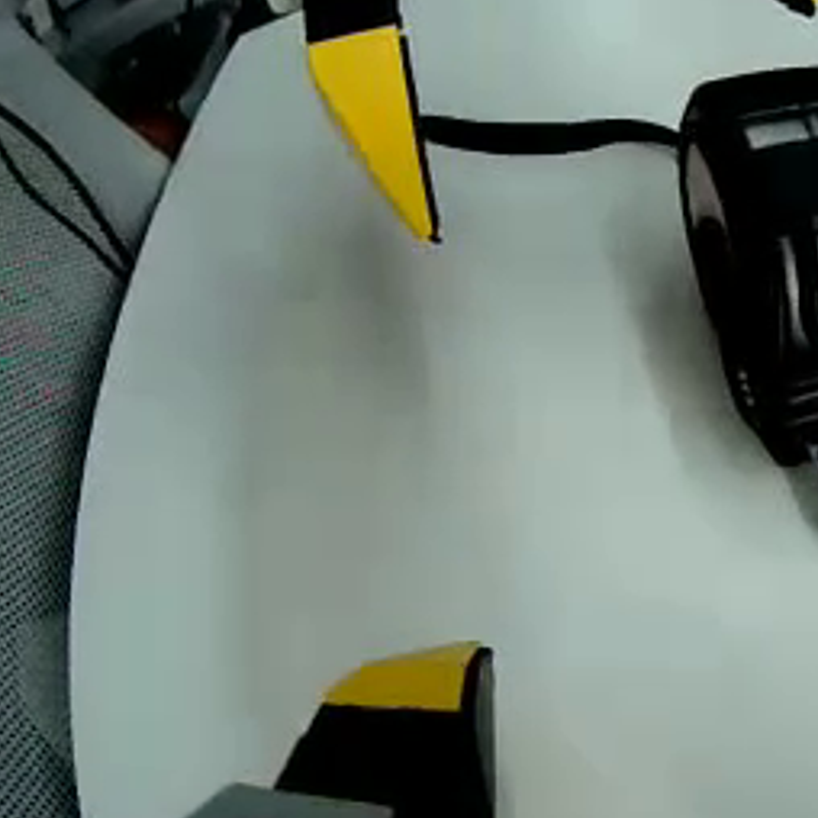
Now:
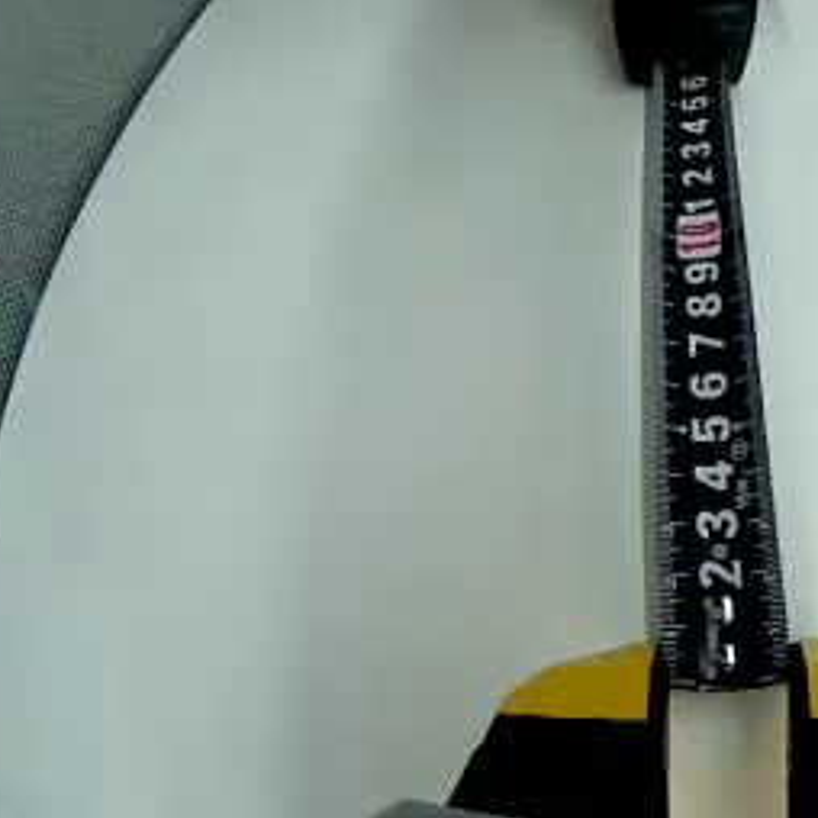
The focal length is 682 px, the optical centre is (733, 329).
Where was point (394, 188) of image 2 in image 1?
[521, 634]
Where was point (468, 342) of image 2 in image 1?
[717, 809]
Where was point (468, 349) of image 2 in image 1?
[721, 816]
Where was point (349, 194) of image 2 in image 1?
hidden
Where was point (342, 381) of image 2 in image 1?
out of view
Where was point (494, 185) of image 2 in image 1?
[652, 616]
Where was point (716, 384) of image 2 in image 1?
out of view
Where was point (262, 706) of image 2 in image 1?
out of view
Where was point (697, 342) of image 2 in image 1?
out of view
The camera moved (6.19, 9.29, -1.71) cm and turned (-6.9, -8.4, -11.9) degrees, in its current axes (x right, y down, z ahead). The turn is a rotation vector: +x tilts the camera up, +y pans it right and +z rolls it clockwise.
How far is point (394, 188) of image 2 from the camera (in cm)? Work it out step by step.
Same point in image 1: (521, 634)
Lens distortion: too large to triangulate
Depth ≈ 19.1 cm
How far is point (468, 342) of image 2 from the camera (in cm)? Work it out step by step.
Same point in image 1: (717, 809)
Lens distortion: too large to triangulate
Depth ≈ 16.4 cm
